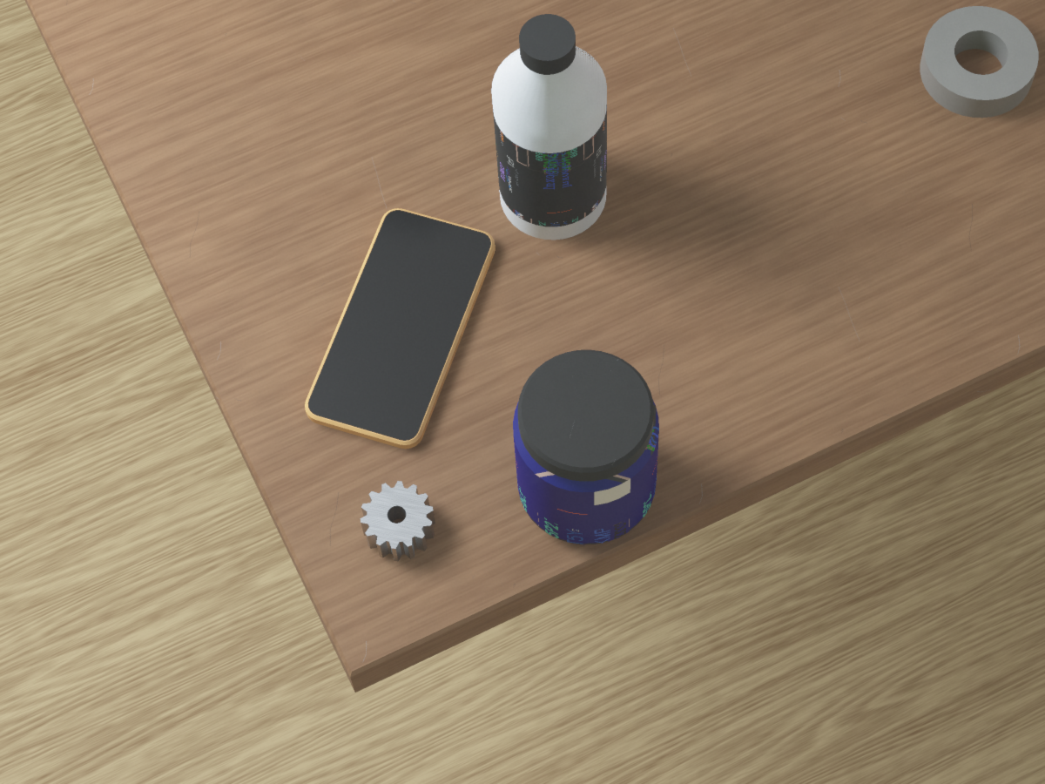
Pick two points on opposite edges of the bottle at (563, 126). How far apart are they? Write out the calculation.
Physical span ≈ 6.2 cm
Opposite edges: (495, 126), (606, 126)
Span in pixels = 606 − 495 = 111 px
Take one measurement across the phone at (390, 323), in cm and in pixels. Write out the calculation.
Physical span ≈ 7.0 cm
Opposite edges: (345, 306), (456, 349)
Span in pixels = √((456 − 345)² + (349 − 306)²) = 119 px
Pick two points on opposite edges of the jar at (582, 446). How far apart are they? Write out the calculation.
Physical span ≈ 7.4 cm
Opposite edges: (515, 446), (657, 446)
Span in pixels = 657 − 515 = 142 px
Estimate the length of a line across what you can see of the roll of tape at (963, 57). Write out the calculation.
Physical span ≈ 6.7 cm
Opposite edges: (924, 48), (1034, 75)
Span in pixels = √((1034 − 924)² + (75 − 48)²) = 113 px
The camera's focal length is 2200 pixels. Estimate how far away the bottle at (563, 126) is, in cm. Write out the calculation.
Depth = focal length × physical span ÷ span in pixels = 2200 × 6.2 ÷ 111 = 122.9 cm
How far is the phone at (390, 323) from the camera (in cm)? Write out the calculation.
Depth = focal length × physical span ÷ span in pixels = 2200 × 7.0 ÷ 119 = 129.4 cm
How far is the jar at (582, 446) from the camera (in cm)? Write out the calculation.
Depth = focal length × physical span ÷ span in pixels = 2200 × 7.4 ÷ 142 = 114.6 cm
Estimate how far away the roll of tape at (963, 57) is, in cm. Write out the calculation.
Depth = focal length × physical span ÷ span in pixels = 2200 × 6.7 ÷ 113 = 130.4 cm
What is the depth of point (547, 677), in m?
1.922
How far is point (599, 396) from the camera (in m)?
1.135
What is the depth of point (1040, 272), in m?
1.270
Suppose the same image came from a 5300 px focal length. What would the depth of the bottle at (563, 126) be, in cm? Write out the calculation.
Depth = focal length × physical span ÷ span in pixels = 5300 × 6.2 ÷ 111 = 296.0 cm
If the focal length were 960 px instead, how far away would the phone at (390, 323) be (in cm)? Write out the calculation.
Depth = focal length × physical span ÷ span in pixels = 960 × 7.0 ÷ 119 = 56.5 cm
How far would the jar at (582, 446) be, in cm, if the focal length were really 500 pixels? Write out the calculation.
Depth = focal length × physical span ÷ span in pixels = 500 × 7.4 ÷ 142 = 26.1 cm
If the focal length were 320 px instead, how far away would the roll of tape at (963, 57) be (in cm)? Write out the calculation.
Depth = focal length × physical span ÷ span in pixels = 320 × 6.7 ÷ 113 = 19.0 cm
